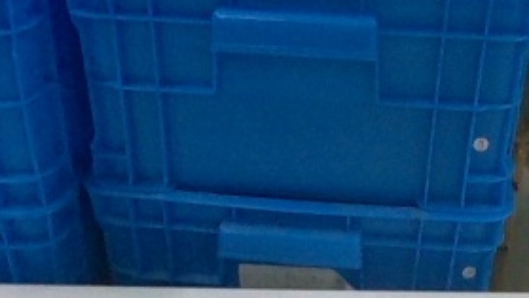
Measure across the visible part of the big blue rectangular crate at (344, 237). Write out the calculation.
True size ≈ 29.7 cm
Edge pixels: (104, 233), (500, 241)
Apparent size = √((500 - 104)² + (241 - 233)²) = 396 px
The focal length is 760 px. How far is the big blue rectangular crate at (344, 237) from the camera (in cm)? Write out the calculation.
Depth = focal length · true size / apparent size = 760 · 29.7 / 396 = 57.0 cm
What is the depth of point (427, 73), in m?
0.500
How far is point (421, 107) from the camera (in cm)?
51.4
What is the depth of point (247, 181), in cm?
54.7
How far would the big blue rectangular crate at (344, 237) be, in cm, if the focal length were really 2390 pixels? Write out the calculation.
Depth = focal length · true size / apparent size = 2390 · 29.7 / 396 = 179.2 cm
